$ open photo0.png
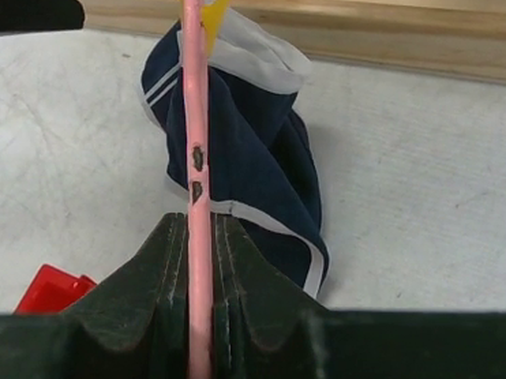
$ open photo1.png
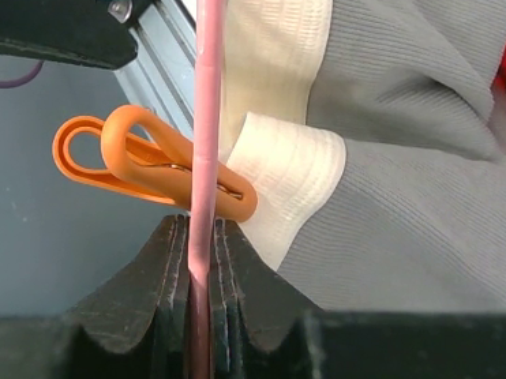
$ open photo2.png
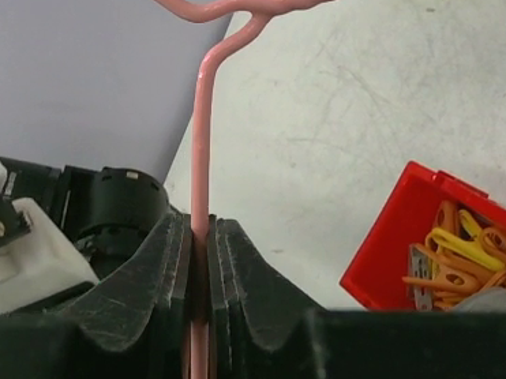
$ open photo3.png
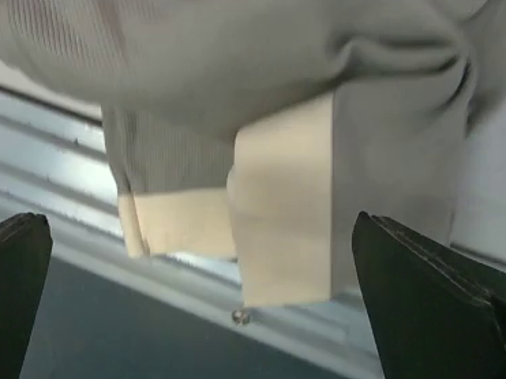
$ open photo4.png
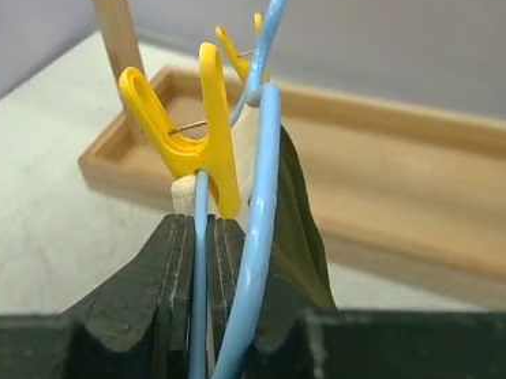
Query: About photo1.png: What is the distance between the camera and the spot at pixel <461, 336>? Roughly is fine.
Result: 3 cm
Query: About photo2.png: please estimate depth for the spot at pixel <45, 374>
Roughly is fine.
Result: 3 cm
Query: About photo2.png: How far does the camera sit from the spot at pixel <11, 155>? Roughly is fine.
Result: 76 cm
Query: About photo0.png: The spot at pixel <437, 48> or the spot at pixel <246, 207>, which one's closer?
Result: The spot at pixel <246, 207>
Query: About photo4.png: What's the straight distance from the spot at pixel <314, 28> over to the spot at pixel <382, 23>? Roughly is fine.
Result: 11 cm
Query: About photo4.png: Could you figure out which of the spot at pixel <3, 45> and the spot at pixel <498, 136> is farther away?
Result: The spot at pixel <3, 45>
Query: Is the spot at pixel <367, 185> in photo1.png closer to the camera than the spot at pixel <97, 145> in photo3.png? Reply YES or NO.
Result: YES
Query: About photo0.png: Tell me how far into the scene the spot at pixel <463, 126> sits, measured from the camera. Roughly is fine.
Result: 38 cm
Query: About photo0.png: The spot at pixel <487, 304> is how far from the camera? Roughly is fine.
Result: 32 cm
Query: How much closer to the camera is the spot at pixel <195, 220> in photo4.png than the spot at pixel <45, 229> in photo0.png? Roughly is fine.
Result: 29 cm
